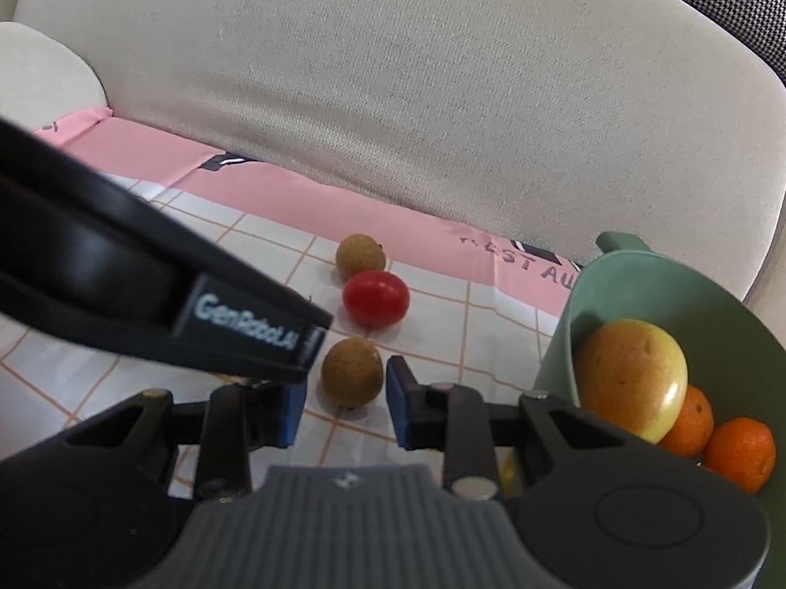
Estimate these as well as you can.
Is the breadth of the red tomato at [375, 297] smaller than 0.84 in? No
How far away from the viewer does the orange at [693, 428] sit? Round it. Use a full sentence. Measured from the camera, the orange at [693, 428] is 6 in away.
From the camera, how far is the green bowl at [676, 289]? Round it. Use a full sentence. From the lens, the green bowl at [676, 289] is about 7 in away.
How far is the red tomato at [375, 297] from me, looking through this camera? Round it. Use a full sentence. As far as I can tell, the red tomato at [375, 297] is 8 in from the camera.
